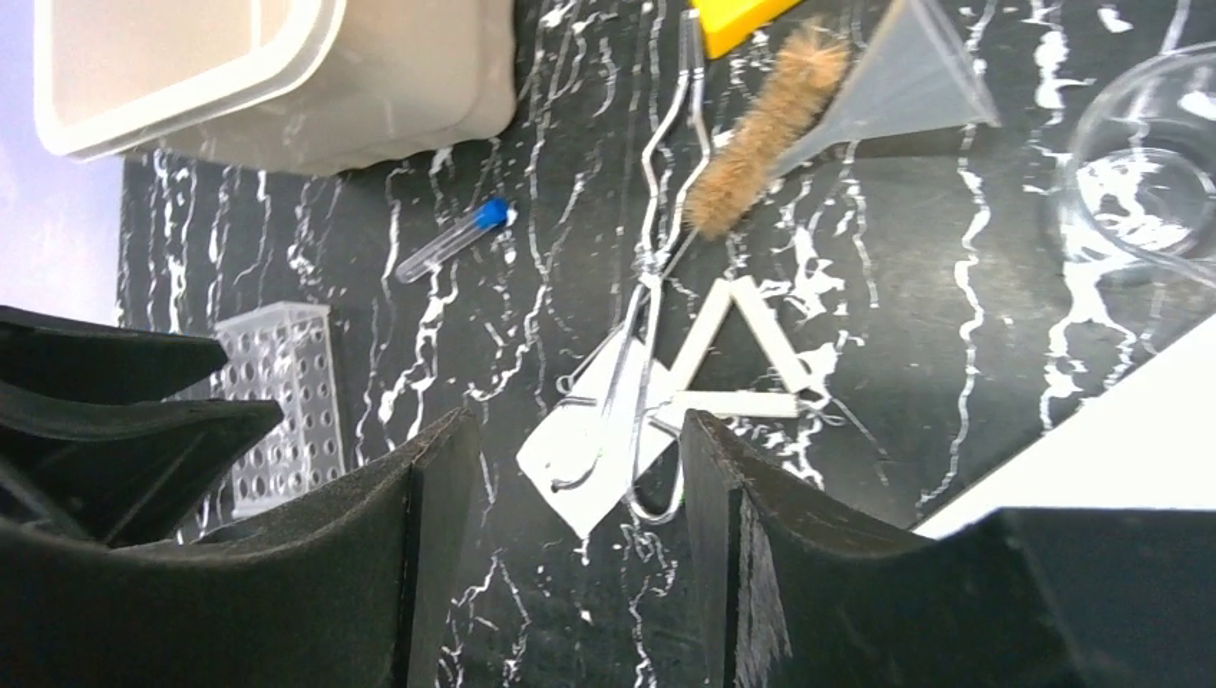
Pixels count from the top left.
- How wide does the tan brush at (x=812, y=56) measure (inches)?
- about 0.9 in
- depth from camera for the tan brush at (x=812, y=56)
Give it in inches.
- about 9.7 in
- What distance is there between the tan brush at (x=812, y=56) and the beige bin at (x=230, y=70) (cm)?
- about 22.4 cm
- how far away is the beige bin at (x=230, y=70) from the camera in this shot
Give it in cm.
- about 23.1 cm
